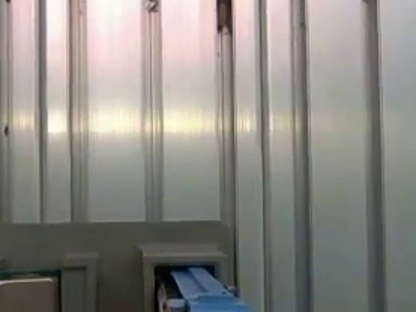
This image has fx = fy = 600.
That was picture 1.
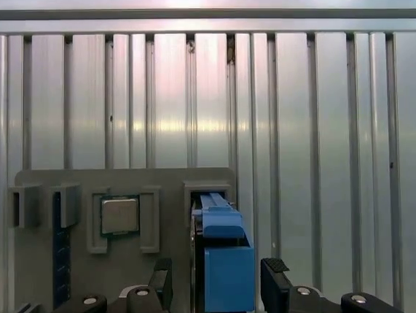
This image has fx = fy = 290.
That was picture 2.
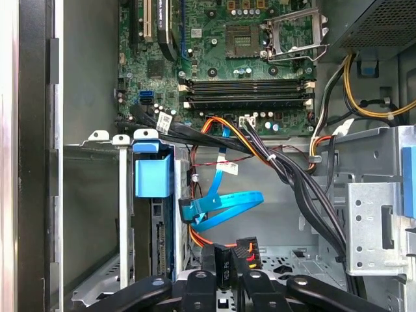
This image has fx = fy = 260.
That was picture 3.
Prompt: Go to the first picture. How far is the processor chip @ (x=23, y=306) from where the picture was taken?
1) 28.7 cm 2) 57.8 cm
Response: 1) 28.7 cm

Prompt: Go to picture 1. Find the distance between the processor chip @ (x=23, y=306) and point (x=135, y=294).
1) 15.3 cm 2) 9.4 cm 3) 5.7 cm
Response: 3) 5.7 cm

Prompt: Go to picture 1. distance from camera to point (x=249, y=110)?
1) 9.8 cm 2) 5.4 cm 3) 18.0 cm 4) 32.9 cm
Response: 4) 32.9 cm

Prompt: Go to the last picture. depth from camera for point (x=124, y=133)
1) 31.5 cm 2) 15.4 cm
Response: 1) 31.5 cm

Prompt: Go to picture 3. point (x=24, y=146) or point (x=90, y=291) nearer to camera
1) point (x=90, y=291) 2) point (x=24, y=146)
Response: 2) point (x=24, y=146)

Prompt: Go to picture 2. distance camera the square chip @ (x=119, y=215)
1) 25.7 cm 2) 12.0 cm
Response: 1) 25.7 cm

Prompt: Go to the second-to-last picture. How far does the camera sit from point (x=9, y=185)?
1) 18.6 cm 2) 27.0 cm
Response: 2) 27.0 cm

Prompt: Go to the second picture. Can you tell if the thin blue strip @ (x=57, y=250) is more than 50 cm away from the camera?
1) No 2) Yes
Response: 1) No

